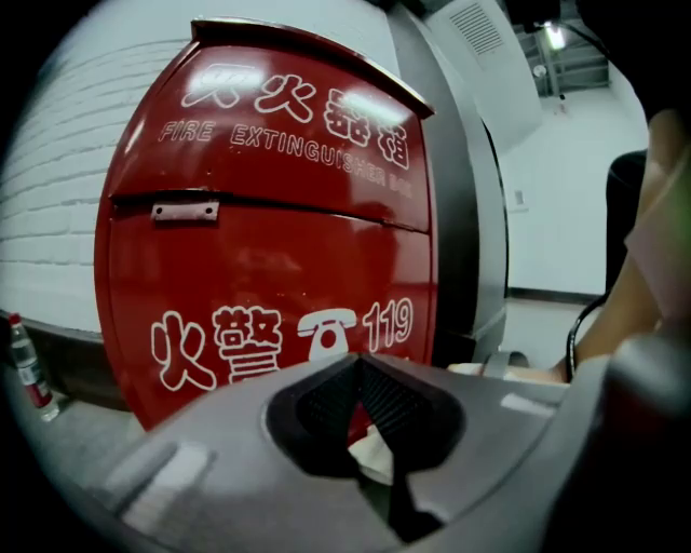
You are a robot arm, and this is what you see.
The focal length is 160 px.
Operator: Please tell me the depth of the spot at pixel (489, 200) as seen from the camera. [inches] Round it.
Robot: Somewhere near 14 in.
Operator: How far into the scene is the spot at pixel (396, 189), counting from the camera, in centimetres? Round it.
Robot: I'd estimate 16 cm.
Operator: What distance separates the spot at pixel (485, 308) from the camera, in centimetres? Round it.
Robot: Maybe 34 cm.
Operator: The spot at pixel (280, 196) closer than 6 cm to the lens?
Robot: No
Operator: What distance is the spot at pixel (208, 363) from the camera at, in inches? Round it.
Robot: Roughly 3 in from the viewpoint.
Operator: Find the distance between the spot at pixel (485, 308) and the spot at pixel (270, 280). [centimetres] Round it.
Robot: Best guess: 47 cm.
